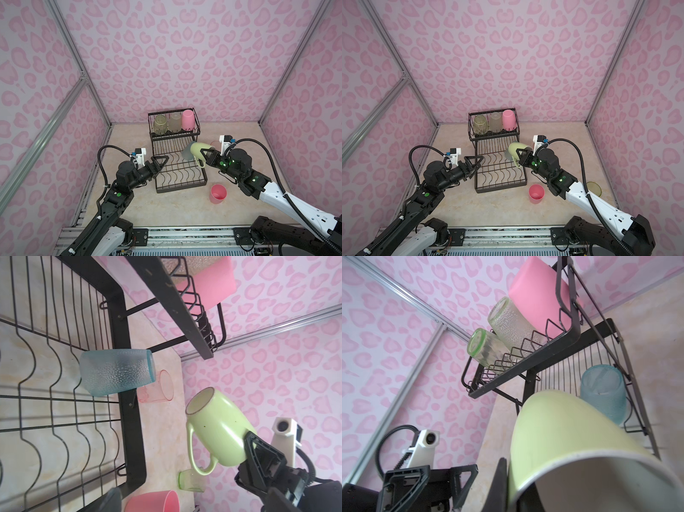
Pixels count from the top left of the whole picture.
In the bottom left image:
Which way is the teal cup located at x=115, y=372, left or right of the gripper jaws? left
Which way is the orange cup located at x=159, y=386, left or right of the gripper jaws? left
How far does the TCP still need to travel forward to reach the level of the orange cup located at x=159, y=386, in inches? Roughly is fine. about 13 inches
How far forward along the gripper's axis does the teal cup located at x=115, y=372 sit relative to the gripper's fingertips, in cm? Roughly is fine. about 21 centimetres
